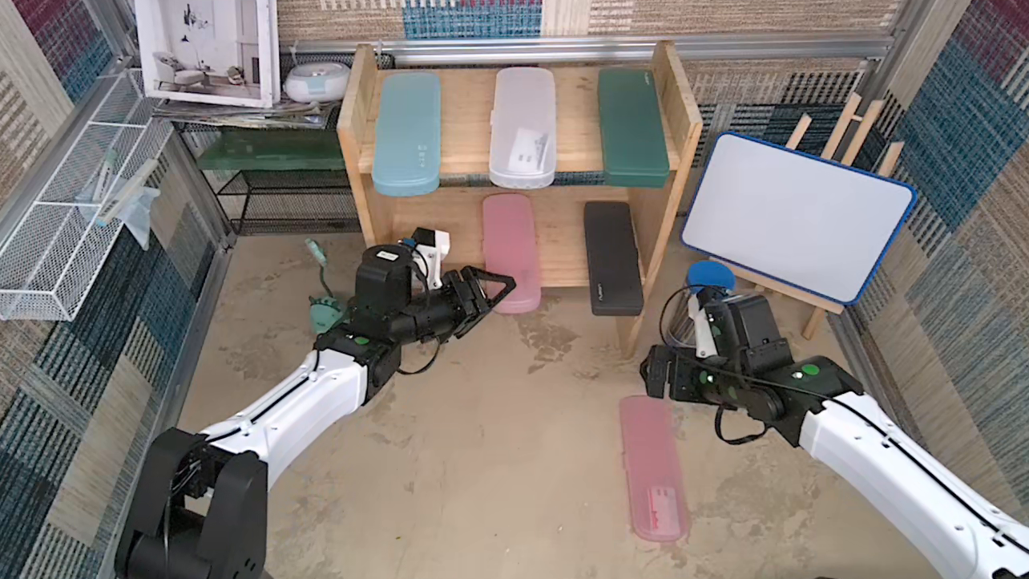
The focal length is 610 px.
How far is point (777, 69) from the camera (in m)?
1.022
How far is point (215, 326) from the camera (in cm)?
108.9
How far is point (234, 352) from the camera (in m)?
1.048
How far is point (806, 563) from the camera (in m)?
0.829
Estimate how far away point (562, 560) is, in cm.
83.1
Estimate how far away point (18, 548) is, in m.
0.731
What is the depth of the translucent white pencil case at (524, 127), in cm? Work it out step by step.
Edge pixels: (491, 127), (556, 127)
Actual span ≈ 7.6 cm
Span in the image = 556 - 491 = 65 px
Depth = focal length × actual span / span in the image = 610 × 7.6 / 65 = 71.3 cm
